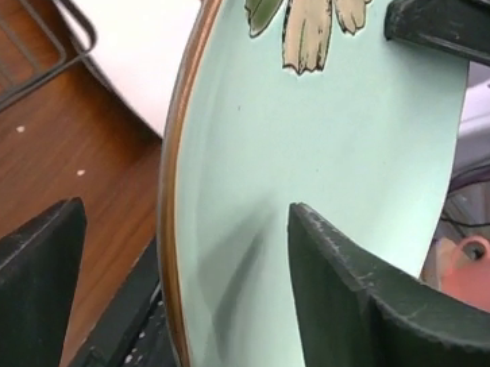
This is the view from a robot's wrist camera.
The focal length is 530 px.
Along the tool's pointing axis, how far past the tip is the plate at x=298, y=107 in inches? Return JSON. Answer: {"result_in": 1.2}
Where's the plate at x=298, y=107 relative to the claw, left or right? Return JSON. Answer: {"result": "right"}
